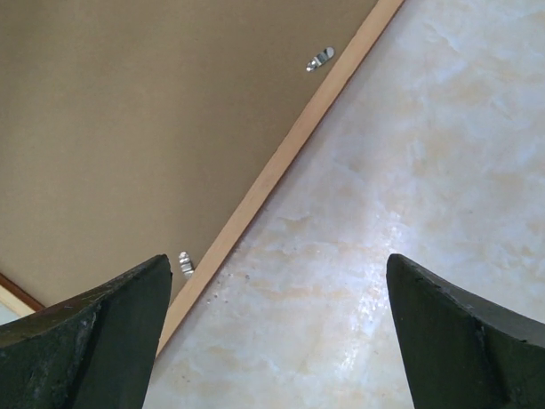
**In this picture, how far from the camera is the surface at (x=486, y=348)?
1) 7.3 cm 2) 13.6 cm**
1) 7.3 cm

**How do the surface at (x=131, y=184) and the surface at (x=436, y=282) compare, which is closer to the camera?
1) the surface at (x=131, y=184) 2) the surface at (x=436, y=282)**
2) the surface at (x=436, y=282)

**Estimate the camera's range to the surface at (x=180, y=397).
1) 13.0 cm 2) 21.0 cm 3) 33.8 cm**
3) 33.8 cm

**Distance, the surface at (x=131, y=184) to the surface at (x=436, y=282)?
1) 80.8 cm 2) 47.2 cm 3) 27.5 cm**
3) 27.5 cm

